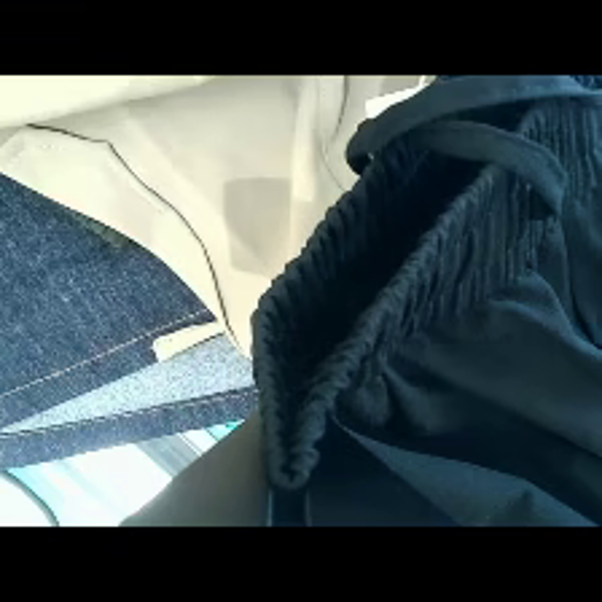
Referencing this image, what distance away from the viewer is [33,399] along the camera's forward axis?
0.317 metres

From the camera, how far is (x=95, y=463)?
1.055 feet

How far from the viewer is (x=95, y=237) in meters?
0.315

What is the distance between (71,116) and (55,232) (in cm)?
7.6

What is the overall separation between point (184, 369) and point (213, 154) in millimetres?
112

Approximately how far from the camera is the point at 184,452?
0.323m

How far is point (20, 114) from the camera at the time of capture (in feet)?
0.779

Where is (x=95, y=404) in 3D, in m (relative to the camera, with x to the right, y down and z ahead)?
(-0.092, 0.046, 0.321)

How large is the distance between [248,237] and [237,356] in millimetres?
72

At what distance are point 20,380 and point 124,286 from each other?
6.9 centimetres

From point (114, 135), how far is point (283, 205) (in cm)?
7.3

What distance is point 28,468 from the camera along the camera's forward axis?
0.320 m

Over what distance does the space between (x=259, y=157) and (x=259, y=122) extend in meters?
0.014

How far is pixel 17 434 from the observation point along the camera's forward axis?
1.042 ft

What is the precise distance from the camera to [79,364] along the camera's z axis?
1.045 ft

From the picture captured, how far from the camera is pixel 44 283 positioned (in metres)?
0.315

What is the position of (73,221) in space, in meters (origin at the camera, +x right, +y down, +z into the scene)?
(-0.101, -0.044, 0.314)

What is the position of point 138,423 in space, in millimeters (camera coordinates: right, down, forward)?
(-71, 56, 322)
